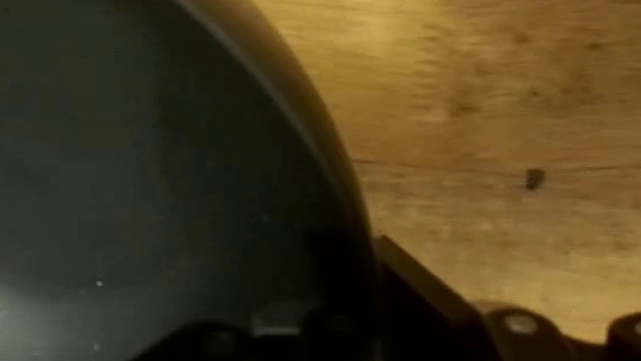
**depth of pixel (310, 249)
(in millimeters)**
169

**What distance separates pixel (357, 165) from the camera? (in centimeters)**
25

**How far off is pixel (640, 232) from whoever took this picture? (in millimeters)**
249

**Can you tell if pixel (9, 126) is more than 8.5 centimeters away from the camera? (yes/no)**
yes

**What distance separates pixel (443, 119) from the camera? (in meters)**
0.24

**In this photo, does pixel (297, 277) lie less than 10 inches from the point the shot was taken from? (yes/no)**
yes

